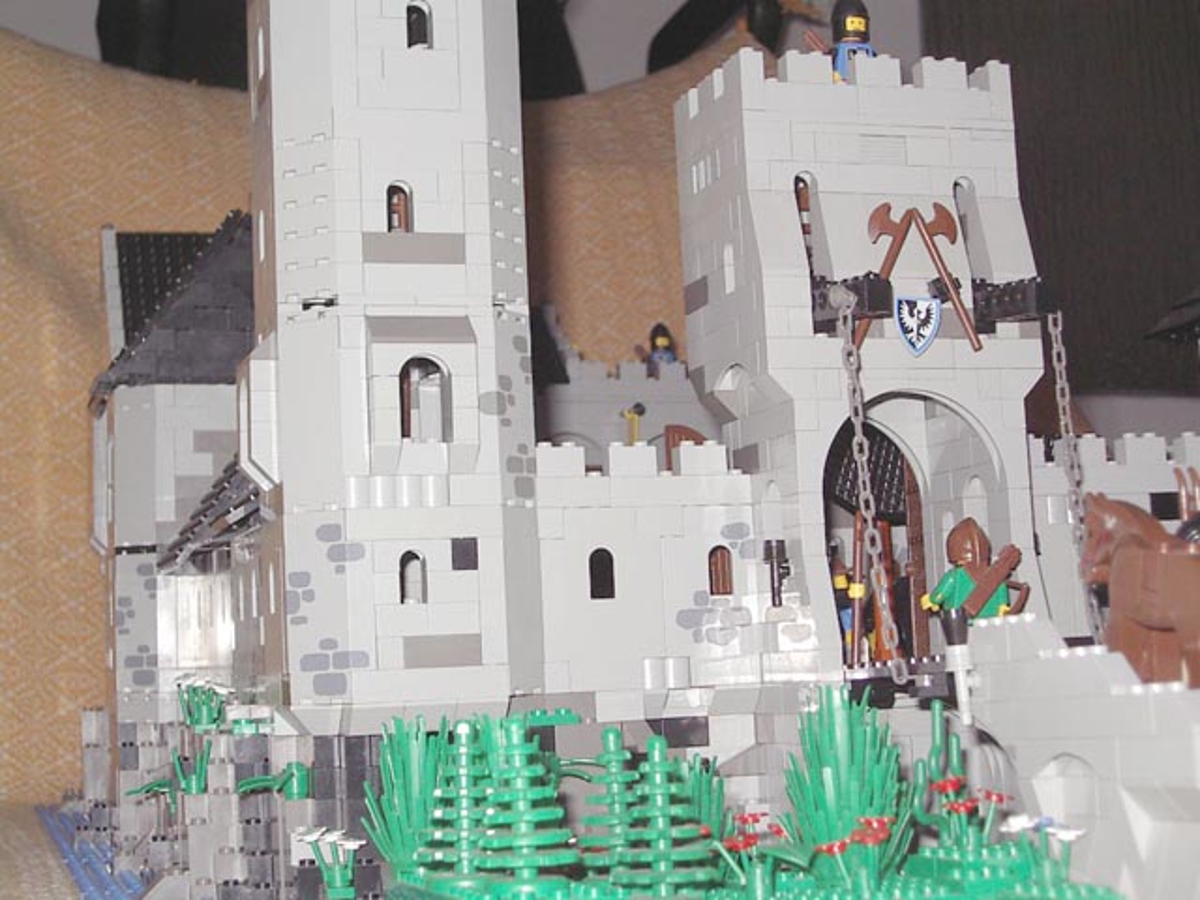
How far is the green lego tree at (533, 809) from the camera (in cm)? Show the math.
Edge pixels: (503, 721), (554, 896)
Real span ≈ 4.1 cm
Span in pixels = √((554 − 503)² + (896 − 721)²) = 182 px
Focal length ≈ 2180 px
Distance = focal length × real span ÷ span in pixels = 2180 × 4.1 ÷ 182 = 49.1 cm
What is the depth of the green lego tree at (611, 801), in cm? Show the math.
Edge pixels: (620, 731), (591, 872)
Real span ≈ 3.5 cm
Span in pixels = √((620 − 591)² + (872 − 731)²) = 144 px
Distance = focal length × real span ÷ span in pixels = 2180 × 3.5 ÷ 144 = 53.0 cm
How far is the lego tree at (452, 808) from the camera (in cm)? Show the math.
Edge pixels: (460, 720), (447, 894)
Real span ≈ 4.1 cm
Span in pixels = √((460 − 447)² + (894 − 720)²) = 174 px
Distance = focal length × real span ÷ span in pixels = 2180 × 4.1 ÷ 174 = 51.4 cm
